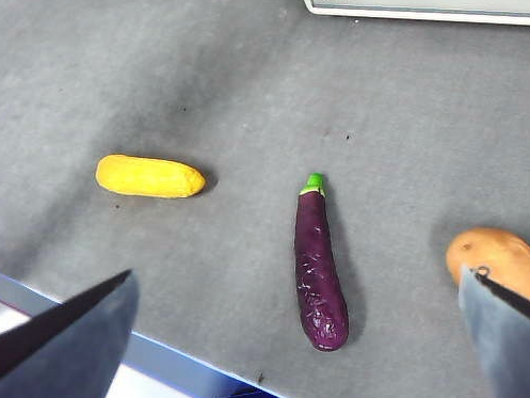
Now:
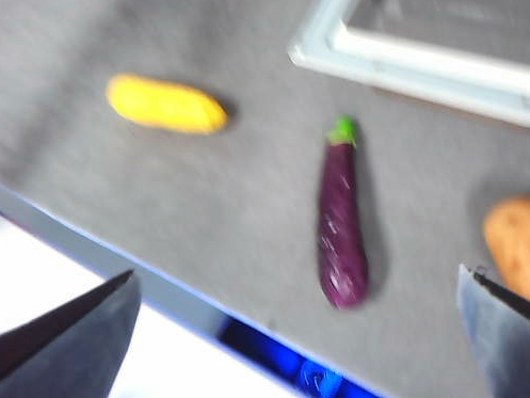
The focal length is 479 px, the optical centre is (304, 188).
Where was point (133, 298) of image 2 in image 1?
on the gripper
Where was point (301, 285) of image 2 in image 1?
[285, 333]
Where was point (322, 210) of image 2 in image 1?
[299, 257]
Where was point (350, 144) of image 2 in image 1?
[319, 193]
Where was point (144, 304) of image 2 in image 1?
[136, 371]
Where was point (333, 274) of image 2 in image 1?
[315, 318]
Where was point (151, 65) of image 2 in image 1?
[134, 144]
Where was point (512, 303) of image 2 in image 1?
on the gripper
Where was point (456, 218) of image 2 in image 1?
[422, 253]
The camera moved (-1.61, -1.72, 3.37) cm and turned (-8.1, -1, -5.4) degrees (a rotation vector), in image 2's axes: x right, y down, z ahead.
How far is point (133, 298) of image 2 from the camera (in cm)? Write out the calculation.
In image 1: it moves with the camera, so can't triangulate
Estimated depth: about 12.3 cm
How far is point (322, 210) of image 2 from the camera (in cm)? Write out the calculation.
In image 1: (299, 257)
Lens distortion: small
Corrected for the turn = (299, 257) rotated by (8.1, 1, 5.4) degrees = (304, 189)
Parallax in y = 189 - 210 = -21 px
Pixels from centre = 189 - 188 = 1 px
Depth = (focal length * move down - pixels from centre * move ahead) / parallax = (479 * (-1.72) - 1 * 3.37) / (-21) = (-823.88 - 3.37) / (-21) = -827.25 / (-21) = 39.4 cm
